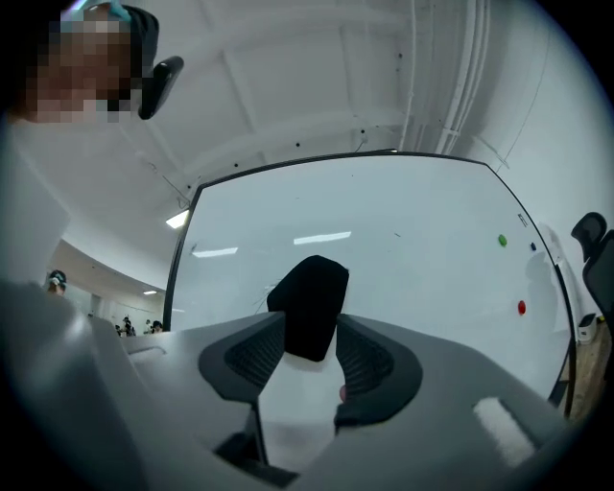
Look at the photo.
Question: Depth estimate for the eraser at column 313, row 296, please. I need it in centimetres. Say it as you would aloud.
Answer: Fifteen centimetres.

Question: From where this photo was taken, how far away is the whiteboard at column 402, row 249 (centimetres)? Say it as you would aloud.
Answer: Twenty-three centimetres.

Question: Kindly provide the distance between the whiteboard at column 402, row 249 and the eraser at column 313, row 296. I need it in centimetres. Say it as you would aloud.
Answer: Eighteen centimetres.

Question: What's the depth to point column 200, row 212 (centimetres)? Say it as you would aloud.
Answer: Thirty-one centimetres.

